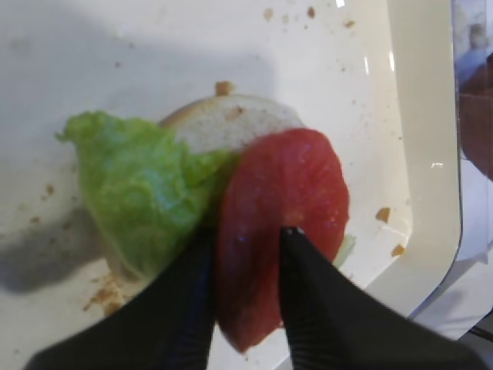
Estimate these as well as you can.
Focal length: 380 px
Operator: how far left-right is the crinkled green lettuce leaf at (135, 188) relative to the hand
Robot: left by 31 mm
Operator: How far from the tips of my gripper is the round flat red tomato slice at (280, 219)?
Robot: 15 mm
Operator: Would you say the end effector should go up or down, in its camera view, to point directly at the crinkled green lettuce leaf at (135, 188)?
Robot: up
